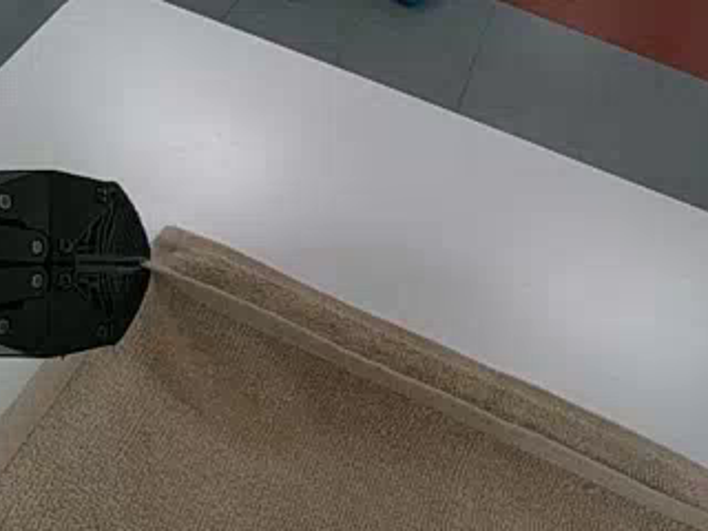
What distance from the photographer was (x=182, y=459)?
0.219 m

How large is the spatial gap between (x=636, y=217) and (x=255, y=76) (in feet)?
0.927

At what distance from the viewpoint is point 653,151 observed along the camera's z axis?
5.307ft

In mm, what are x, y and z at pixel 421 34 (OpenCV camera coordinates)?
(225, -785, 1641)

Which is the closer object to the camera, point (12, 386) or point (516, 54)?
point (12, 386)

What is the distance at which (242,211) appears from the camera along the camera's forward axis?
0.931 feet

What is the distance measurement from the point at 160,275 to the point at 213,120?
0.118 metres

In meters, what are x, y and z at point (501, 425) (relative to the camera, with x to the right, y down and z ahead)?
(0.076, 0.084, 0.258)

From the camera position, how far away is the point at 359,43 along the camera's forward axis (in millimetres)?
1563

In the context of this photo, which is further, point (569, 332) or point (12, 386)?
point (569, 332)

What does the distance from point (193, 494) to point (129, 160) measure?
194 mm

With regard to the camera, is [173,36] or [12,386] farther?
[173,36]

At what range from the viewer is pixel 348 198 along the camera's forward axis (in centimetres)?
30.4

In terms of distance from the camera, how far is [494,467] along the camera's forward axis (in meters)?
0.252

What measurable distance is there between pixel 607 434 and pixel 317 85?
282mm

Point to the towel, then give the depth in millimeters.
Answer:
(282, 421), 239 millimeters

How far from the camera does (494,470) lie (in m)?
0.251

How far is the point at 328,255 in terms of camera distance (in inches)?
11.19
